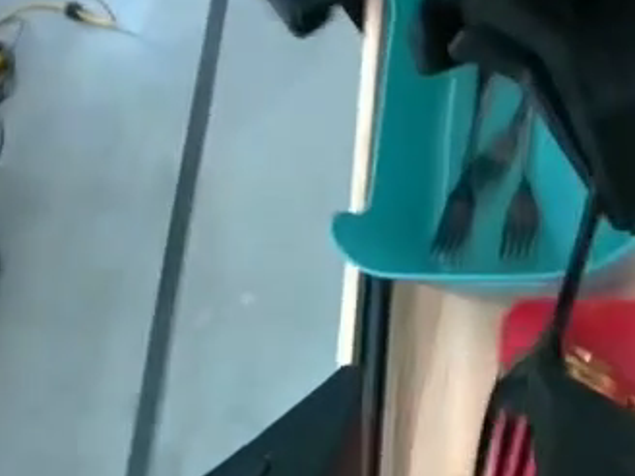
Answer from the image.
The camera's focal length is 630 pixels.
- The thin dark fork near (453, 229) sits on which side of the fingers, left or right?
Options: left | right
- right
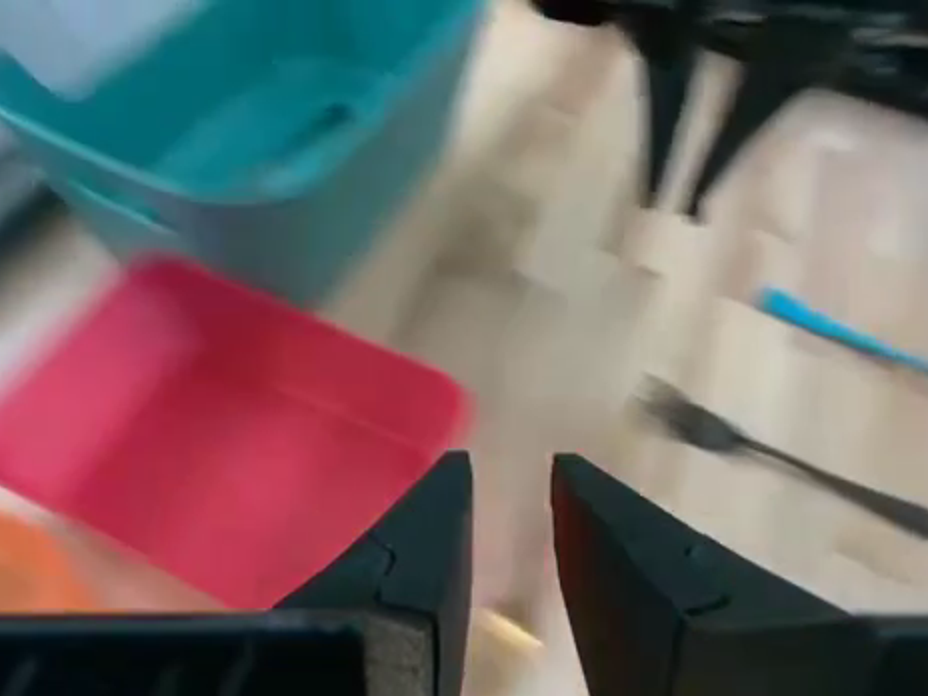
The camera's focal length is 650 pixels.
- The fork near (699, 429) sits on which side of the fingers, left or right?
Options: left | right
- right
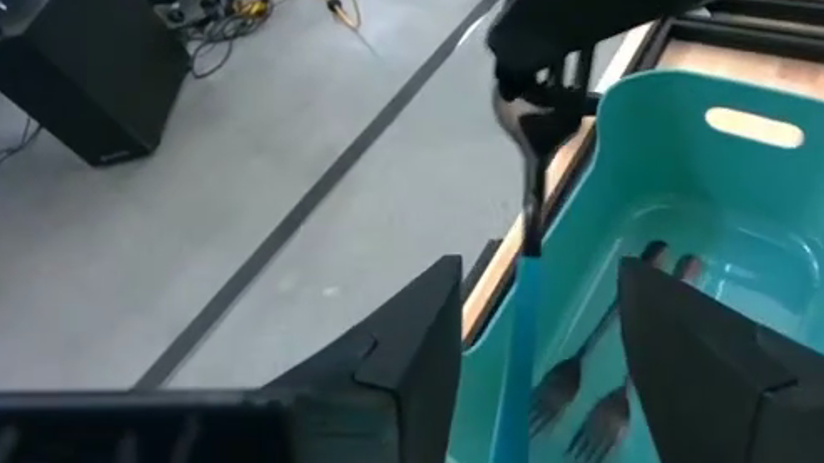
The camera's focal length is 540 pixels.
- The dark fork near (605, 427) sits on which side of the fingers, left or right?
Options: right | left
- right
